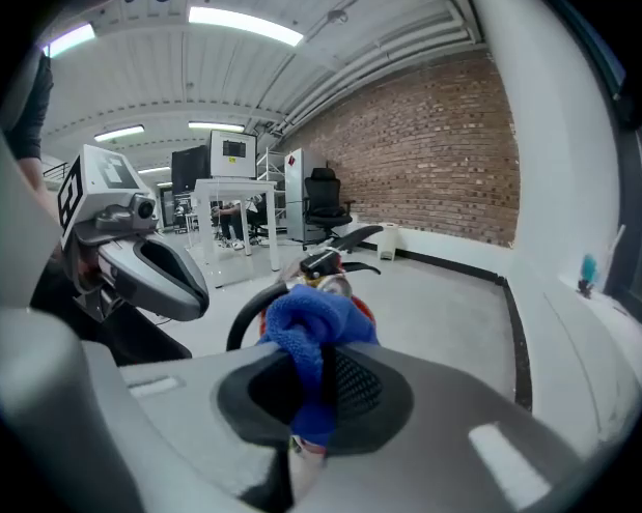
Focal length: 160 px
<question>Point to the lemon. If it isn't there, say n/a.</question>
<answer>n/a</answer>
<question>Compute the depth of the cloth in camera coordinates. (in metres) Reply in plain English. If it isn't there, say n/a.</question>
<answer>Roughly 0.09 m.</answer>
<question>How far from the camera would you say point column 248, row 152 is, in metres? Reply in plain English.</question>
<answer>Estimated at 1.17 m.</answer>
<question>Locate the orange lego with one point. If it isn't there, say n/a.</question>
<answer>n/a</answer>
<question>how far apart point column 256, row 233 and point column 182, row 284
(in metres) Reply in plain English.</question>
<answer>Just about 2.91 m.</answer>
